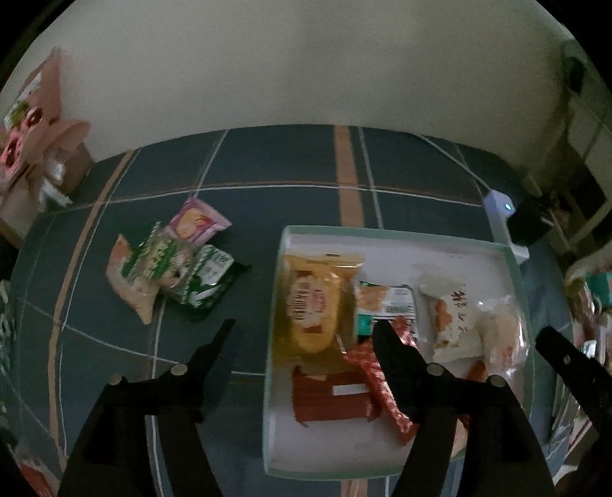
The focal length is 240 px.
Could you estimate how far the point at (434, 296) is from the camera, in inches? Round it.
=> It's about 8 inches away.
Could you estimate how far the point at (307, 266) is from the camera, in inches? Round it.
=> It's about 7 inches away.
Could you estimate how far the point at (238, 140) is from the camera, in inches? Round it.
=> It's about 13 inches away.
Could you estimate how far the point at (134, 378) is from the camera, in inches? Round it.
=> It's about 7 inches away.
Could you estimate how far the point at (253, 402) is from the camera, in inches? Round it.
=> It's about 7 inches away.
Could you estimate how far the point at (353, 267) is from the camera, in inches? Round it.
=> It's about 8 inches away.
